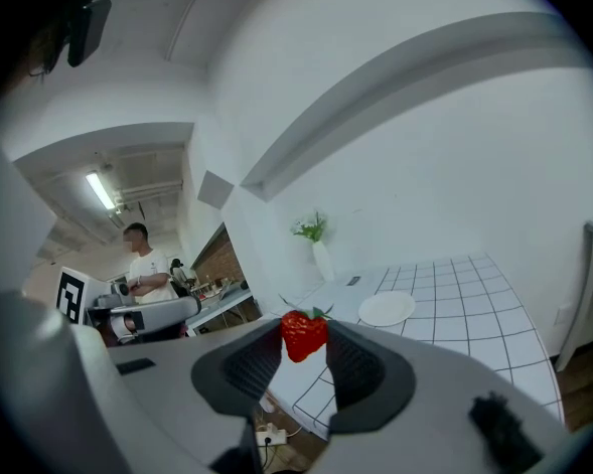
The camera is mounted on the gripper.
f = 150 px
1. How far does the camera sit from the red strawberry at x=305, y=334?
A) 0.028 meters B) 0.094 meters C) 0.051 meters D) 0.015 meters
B
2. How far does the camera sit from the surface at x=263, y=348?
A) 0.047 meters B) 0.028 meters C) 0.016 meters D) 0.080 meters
D
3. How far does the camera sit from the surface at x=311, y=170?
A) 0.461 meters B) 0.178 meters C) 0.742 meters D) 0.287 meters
C
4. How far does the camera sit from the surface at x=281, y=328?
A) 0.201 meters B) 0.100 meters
B
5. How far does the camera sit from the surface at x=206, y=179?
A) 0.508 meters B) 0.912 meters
B
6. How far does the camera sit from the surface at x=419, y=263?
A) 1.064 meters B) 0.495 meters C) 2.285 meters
B
